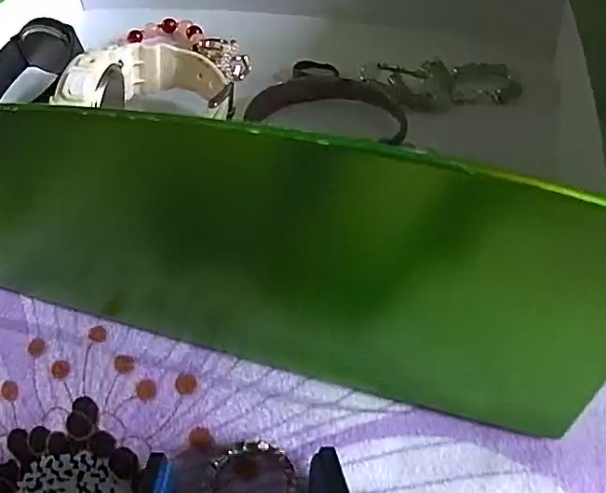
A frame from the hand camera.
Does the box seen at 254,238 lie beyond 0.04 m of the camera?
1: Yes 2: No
1
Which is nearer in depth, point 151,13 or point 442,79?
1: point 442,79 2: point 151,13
1
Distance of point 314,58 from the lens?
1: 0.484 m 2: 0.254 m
2
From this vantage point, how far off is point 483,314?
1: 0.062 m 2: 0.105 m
2
